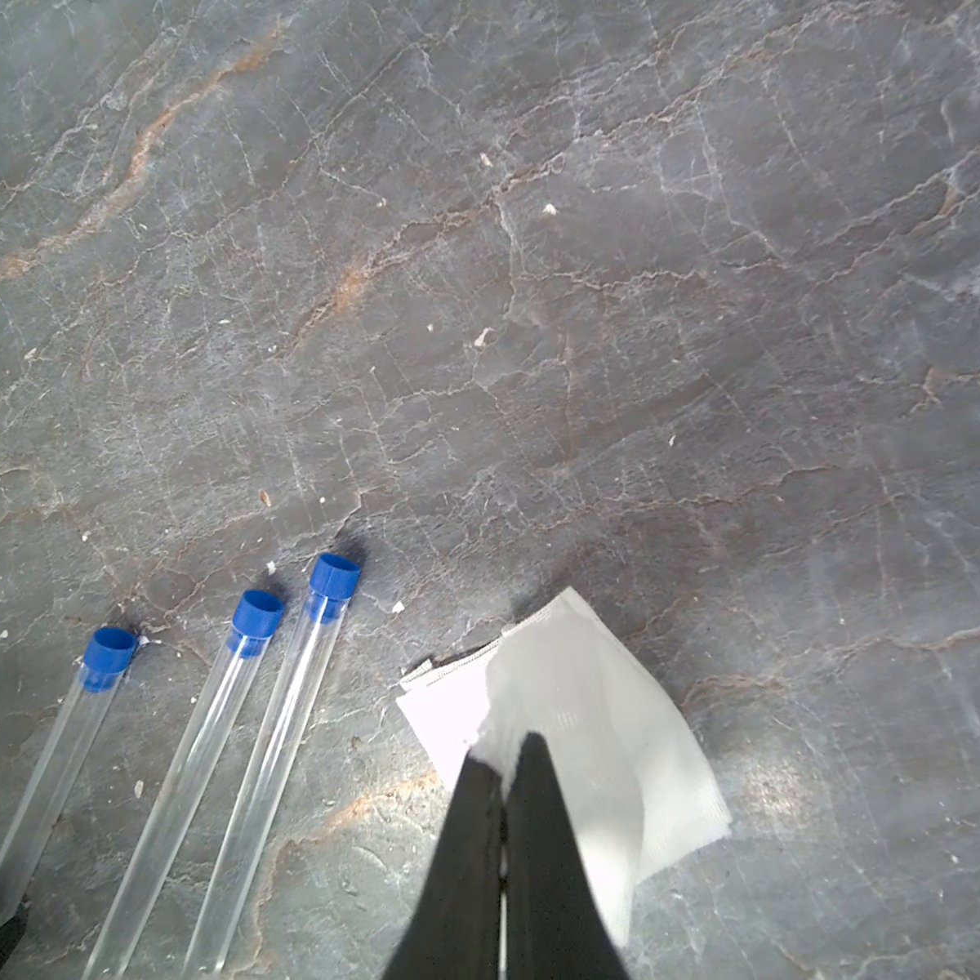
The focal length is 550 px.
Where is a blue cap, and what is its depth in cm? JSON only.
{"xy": [111, 648], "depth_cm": 21.3}
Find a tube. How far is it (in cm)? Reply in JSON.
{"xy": [334, 580], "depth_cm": 19.0}
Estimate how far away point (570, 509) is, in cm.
18.7
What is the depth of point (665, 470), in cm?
18.1
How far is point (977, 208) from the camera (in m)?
0.164
